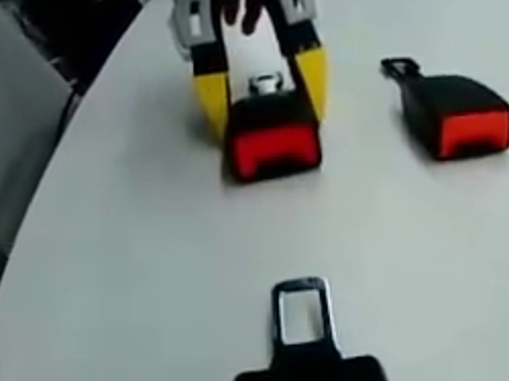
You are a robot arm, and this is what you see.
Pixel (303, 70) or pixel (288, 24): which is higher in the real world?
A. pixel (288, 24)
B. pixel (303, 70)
A
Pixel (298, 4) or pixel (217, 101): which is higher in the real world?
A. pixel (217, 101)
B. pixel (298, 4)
B
